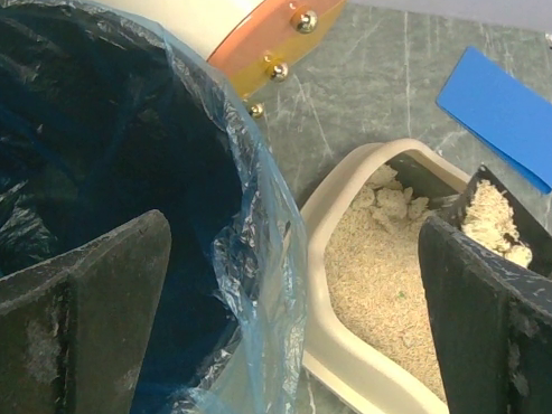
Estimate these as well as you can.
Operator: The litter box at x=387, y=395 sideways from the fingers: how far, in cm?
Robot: right by 7.5
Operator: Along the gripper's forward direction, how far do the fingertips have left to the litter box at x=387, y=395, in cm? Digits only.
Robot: 3.4
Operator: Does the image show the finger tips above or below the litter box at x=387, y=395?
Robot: above
